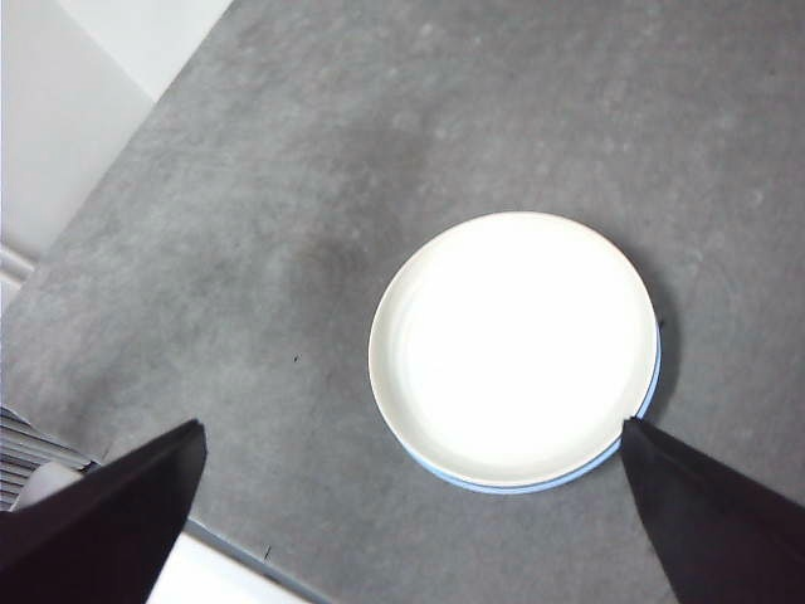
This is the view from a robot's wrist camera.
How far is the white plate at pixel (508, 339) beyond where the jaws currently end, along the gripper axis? Close to 284 mm.
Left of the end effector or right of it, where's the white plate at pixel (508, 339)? Right for the white plate at pixel (508, 339).
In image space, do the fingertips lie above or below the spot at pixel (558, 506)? In the image, the fingertips are above the spot at pixel (558, 506).
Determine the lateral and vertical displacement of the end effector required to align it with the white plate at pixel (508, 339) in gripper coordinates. It's 72 mm to the right and 110 mm down.
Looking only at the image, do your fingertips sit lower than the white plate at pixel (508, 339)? Yes.
